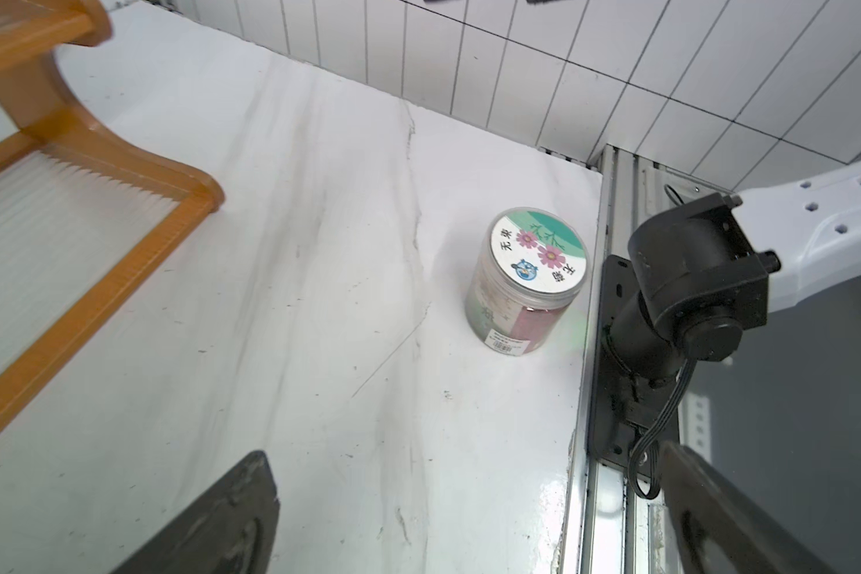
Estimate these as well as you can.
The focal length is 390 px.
Left of the end effector or right of it, where's the container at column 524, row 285?
right
Suppose you drive the end effector forward by 20 cm. Would you still come up short of the container?
no
